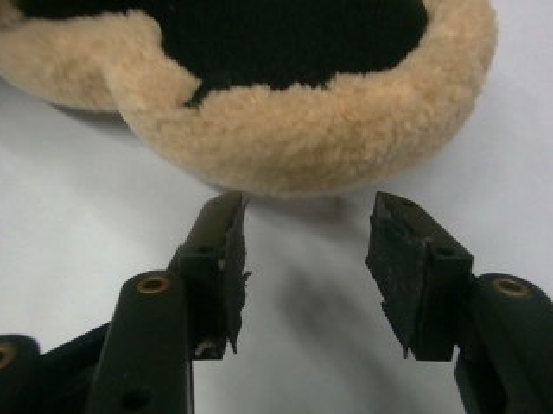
Given the point at [258, 171] and the point at [168, 192], return the one closer to the camera. -> The point at [258, 171] is closest.
Can you tell me whether the point at [400, 349] or the point at [291, 76] is closer to the camera? -> Going with the point at [291, 76].
If I'm looking through this camera, how far away is the point at [299, 311]? -> I'd estimate 12.6 centimetres.
is the point at [151, 264] nearer to camera compared to the point at [161, 145] -> No
Compute the norm of the vector from the point at [400, 349] to the point at [168, 192]. -> It's about 10.1 centimetres.
